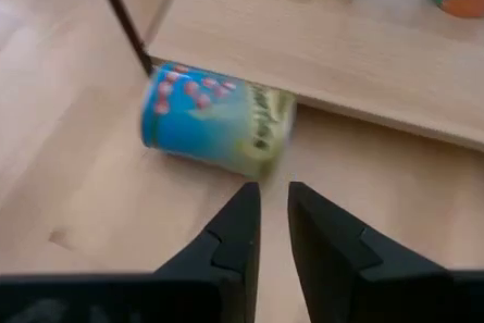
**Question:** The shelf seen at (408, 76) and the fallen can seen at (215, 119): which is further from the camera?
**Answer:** The shelf.

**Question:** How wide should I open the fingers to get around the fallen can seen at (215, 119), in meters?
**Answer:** About 0.063 meters.

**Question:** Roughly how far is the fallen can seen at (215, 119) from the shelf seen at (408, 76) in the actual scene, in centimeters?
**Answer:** About 15.8 centimeters.

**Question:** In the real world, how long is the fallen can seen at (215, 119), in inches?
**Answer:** About 3.9 inches.

